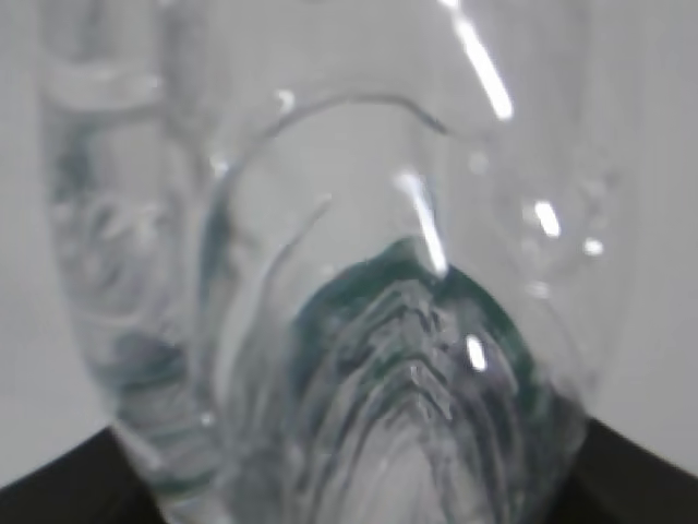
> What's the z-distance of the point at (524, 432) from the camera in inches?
3 inches
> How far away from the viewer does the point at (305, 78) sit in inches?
14 inches
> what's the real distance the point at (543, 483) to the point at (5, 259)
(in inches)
11 inches
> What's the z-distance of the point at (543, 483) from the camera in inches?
3 inches
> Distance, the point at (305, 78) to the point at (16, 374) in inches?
9 inches
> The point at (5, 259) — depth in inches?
10 inches
